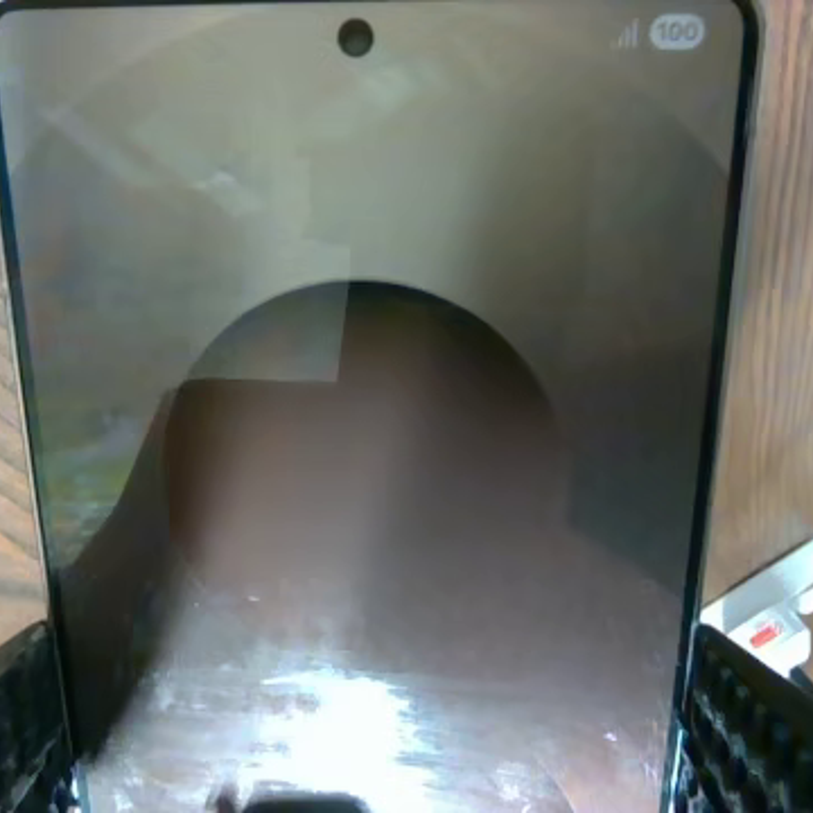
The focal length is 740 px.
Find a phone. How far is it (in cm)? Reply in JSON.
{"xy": [369, 211], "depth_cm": 7.3}
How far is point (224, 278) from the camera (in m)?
0.08
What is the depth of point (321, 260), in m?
0.07
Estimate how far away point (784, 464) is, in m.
0.41
